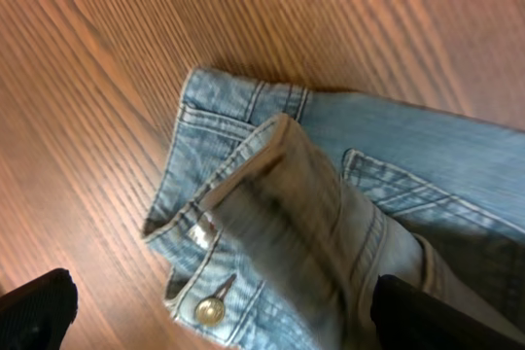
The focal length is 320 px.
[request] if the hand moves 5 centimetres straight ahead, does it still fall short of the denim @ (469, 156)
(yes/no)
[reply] yes
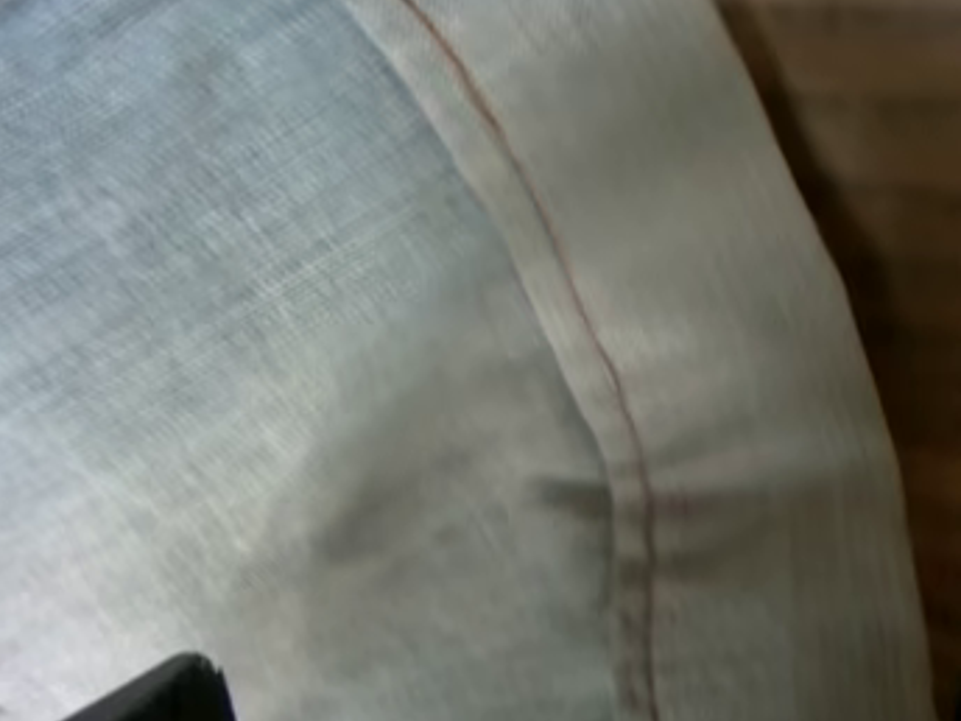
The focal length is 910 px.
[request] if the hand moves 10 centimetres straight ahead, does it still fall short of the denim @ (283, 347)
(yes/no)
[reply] no
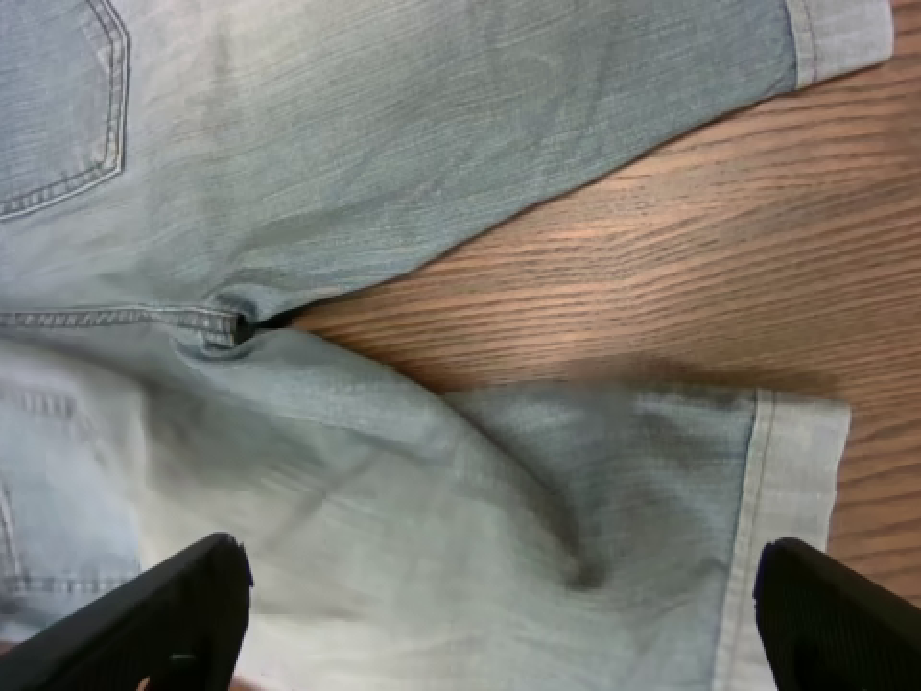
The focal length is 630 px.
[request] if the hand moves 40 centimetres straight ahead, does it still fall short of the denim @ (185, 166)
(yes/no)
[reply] no
